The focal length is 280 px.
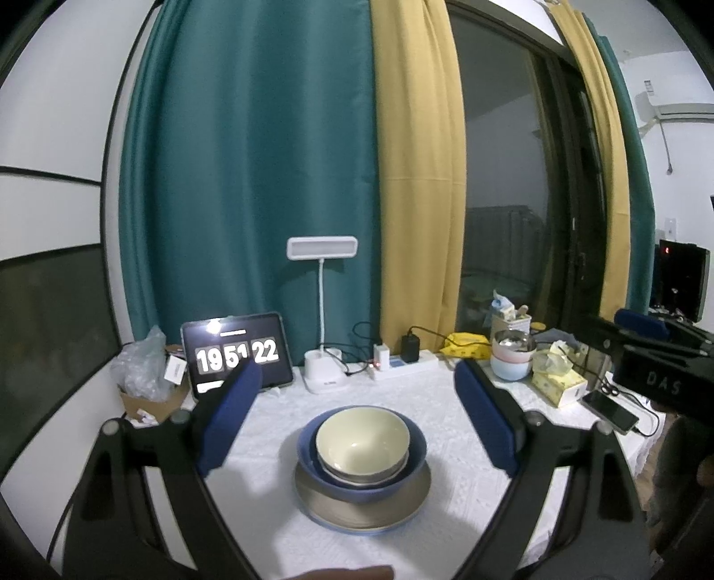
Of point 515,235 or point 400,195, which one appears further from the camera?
point 515,235

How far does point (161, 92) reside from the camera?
42.7cm

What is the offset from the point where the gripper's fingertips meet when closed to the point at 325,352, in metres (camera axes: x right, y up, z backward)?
(-0.072, -0.121, -0.519)

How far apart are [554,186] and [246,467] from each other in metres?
1.630

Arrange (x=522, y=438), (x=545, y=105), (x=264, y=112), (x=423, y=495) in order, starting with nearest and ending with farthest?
1. (x=522, y=438)
2. (x=423, y=495)
3. (x=264, y=112)
4. (x=545, y=105)

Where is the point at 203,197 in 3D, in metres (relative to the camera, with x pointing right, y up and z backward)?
(-0.348, 0.208, -0.536)

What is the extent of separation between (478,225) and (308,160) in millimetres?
884

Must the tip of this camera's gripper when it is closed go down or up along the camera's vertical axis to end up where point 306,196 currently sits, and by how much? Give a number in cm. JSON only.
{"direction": "up", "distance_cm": 24.4}

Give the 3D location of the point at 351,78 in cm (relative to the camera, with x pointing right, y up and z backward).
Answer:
(-0.8, 53.8, -55.2)

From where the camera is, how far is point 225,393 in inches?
3.36

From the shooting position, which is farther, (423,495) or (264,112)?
(264,112)

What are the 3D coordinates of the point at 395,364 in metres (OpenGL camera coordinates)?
(0.104, -0.195, -0.675)

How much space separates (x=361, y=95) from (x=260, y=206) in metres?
0.384

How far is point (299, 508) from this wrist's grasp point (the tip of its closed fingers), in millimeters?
324

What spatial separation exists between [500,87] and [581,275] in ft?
3.405

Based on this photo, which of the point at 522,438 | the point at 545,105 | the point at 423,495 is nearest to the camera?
the point at 522,438

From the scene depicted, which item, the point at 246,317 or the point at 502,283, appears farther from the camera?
the point at 502,283

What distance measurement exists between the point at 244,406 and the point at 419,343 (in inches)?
24.47

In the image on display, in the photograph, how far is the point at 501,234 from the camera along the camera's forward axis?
1.168m

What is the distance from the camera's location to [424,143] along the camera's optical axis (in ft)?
1.827

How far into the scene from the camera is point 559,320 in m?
1.076

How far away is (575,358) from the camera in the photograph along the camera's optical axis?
0.494 metres

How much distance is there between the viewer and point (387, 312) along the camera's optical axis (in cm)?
69.5

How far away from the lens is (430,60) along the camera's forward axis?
1.639 feet

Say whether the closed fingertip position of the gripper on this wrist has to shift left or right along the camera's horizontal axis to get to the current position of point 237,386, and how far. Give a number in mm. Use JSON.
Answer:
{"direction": "left", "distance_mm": 44}

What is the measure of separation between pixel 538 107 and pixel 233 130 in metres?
1.536

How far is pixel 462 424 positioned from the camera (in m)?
0.460
